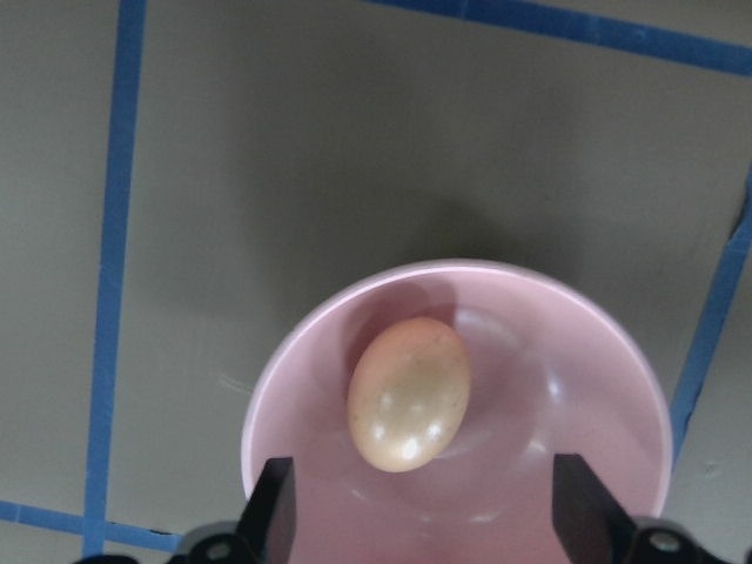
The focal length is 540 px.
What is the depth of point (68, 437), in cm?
23.1
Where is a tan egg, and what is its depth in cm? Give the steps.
Location: (409, 395)
Opposite edges: (386, 472), (430, 318)
Span in the image = √((430 - 386)² + (472 - 318)²) = 160 px
Actual span ≈ 5.7 cm
Distance from the camera = focal length · actual span / span in the image = 540 · 5.7 / 160 = 19.2 cm
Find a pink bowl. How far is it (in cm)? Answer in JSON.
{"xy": [588, 377], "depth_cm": 18.9}
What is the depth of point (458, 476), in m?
0.219
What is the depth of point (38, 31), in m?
0.196
